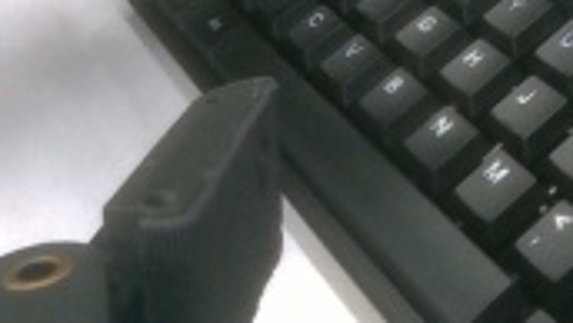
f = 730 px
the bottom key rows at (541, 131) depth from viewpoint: 0.156 meters
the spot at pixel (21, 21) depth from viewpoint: 0.296 meters
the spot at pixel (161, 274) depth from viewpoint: 0.070 meters
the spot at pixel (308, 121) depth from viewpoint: 0.187 meters
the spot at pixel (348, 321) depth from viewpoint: 0.169 meters
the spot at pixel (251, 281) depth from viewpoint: 0.088 meters
